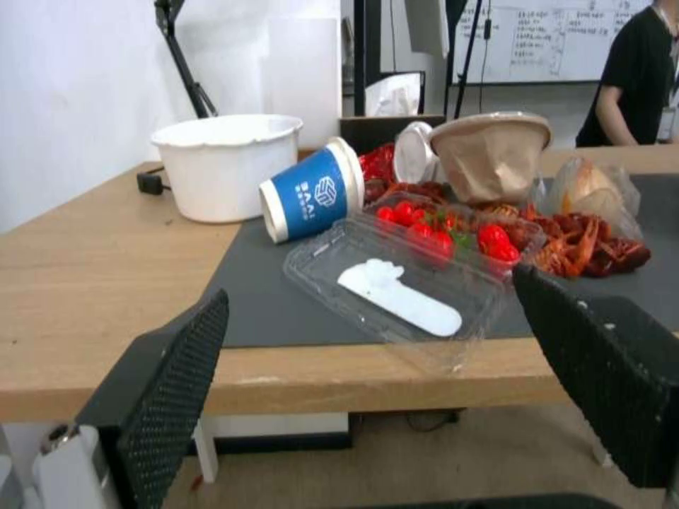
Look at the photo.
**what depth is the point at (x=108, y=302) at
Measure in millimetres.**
I'd estimate 320 mm.

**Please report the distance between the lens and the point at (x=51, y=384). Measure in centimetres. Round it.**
The depth is 23 cm.

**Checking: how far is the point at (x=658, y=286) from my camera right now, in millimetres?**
Estimated at 308 mm.

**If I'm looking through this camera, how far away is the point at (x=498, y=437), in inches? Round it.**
The depth is 44 in.

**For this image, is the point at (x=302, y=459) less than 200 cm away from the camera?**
Yes

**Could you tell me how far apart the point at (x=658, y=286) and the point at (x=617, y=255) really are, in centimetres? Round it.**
Just about 4 cm.

